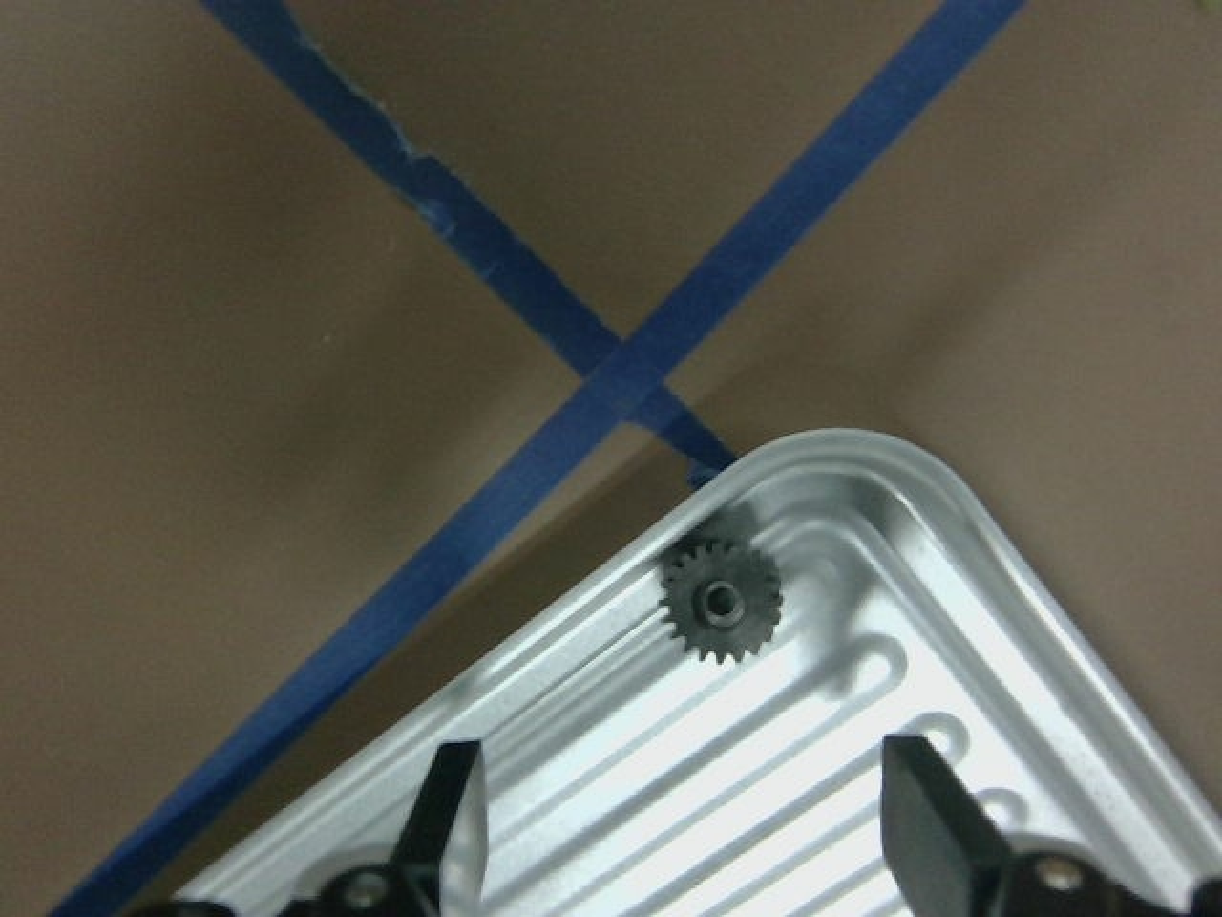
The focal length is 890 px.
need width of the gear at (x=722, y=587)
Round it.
2 cm
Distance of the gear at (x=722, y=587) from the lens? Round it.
16 cm
